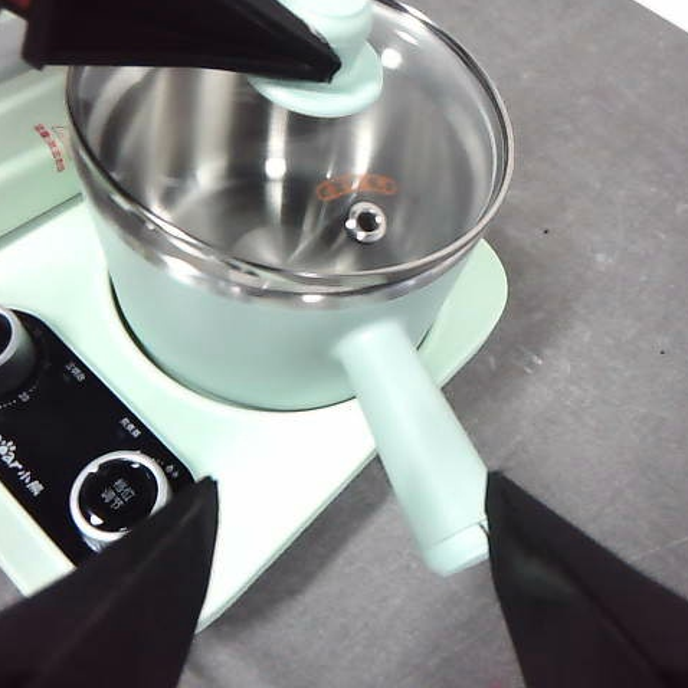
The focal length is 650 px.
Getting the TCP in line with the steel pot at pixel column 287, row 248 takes 28 mm left and 8 mm up.
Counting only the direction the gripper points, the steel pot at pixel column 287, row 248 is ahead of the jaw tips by 170 mm.
